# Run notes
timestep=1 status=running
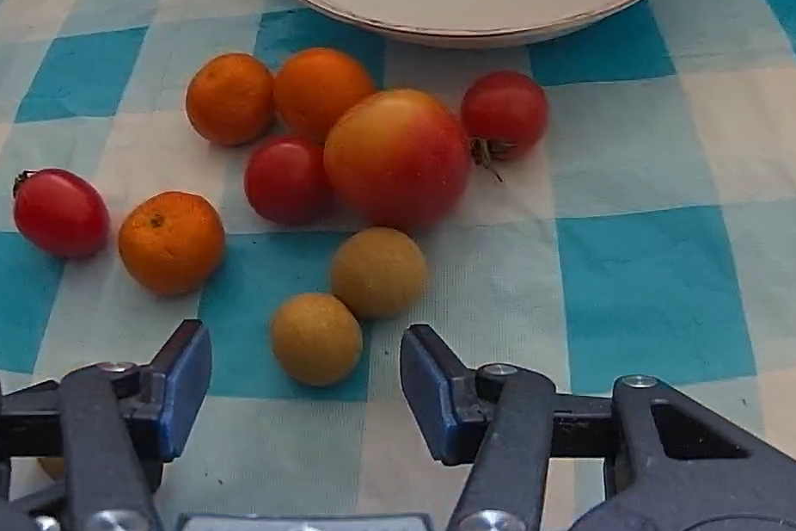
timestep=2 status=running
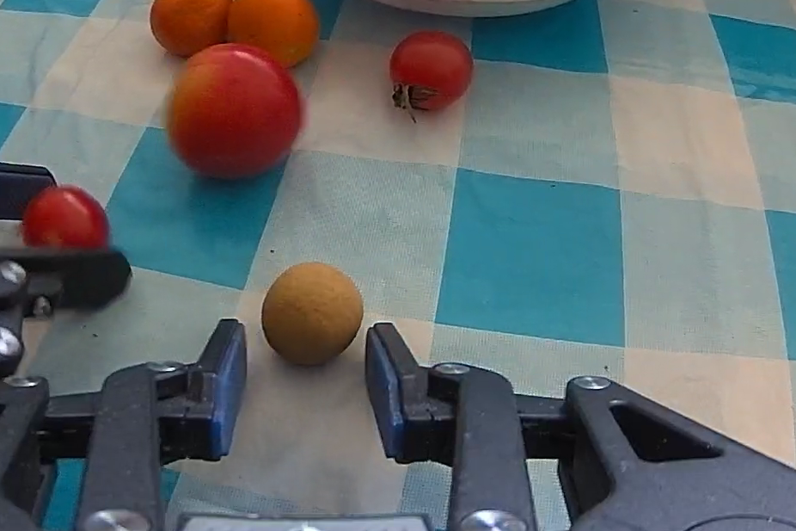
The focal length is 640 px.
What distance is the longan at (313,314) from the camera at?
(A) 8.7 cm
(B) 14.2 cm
B
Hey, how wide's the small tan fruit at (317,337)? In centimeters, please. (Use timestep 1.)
2.4 cm
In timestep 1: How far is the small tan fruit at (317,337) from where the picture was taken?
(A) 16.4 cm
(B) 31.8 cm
A
